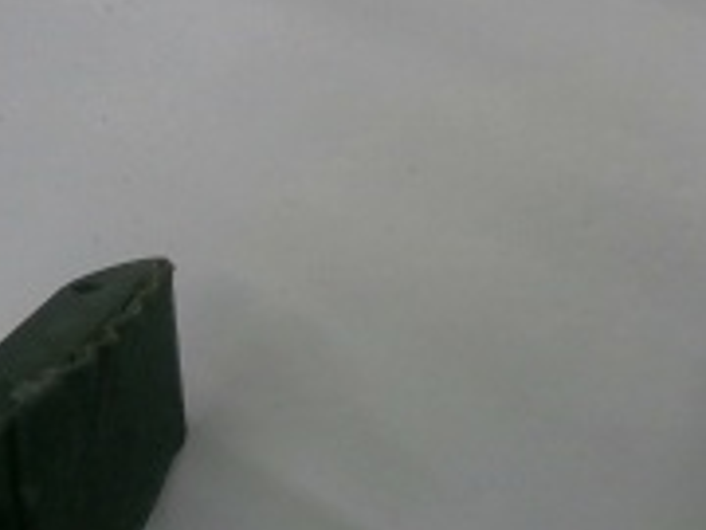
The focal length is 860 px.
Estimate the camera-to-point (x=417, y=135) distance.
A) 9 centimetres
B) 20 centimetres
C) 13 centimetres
C
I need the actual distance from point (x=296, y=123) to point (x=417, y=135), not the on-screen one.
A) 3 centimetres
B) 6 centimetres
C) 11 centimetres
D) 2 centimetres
D
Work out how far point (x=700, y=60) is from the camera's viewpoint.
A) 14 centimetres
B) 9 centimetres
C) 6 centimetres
A
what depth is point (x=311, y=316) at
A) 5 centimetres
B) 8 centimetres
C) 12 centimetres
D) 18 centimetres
C
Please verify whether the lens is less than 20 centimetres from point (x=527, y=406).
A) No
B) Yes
B
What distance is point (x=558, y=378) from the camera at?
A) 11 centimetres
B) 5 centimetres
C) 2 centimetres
A
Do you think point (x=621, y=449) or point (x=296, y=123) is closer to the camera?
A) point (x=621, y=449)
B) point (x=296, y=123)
A
